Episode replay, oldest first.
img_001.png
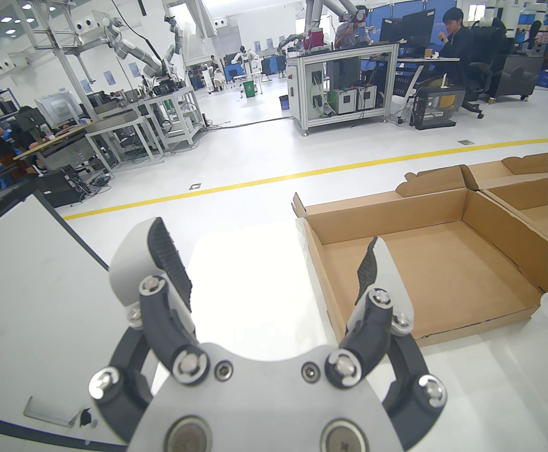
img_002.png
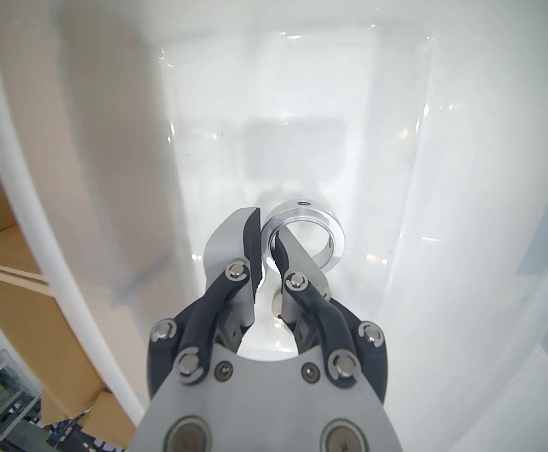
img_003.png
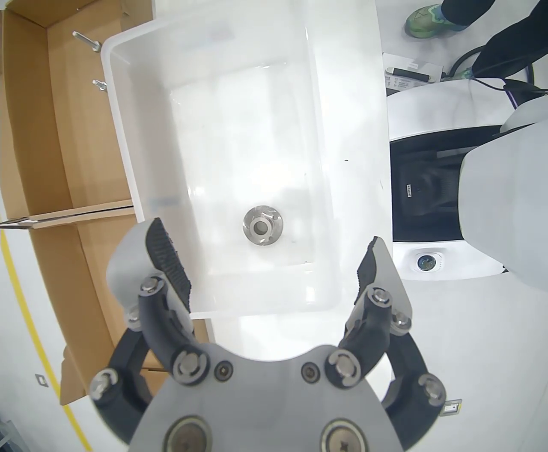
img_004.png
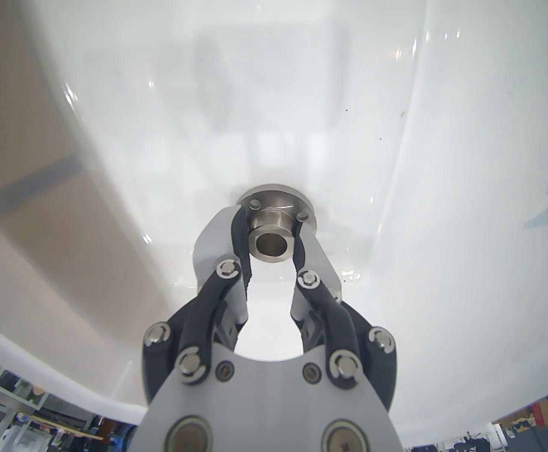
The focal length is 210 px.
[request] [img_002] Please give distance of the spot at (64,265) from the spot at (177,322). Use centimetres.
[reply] 6 cm
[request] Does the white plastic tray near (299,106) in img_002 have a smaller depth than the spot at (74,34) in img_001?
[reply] yes
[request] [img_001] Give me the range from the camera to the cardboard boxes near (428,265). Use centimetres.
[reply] 33 cm
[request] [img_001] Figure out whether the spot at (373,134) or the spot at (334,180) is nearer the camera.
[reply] the spot at (334,180)
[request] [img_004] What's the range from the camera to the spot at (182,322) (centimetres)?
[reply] 7 cm
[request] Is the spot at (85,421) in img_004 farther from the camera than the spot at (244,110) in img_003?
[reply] yes
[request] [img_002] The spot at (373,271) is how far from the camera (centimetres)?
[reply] 17 cm
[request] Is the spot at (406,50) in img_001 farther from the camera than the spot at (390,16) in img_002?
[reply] yes
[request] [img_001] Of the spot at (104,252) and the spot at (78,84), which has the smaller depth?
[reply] the spot at (104,252)
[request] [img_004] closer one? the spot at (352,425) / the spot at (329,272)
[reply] the spot at (352,425)
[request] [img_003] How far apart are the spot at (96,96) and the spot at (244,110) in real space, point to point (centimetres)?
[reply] 24 cm
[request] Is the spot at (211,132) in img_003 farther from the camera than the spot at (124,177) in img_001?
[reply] no
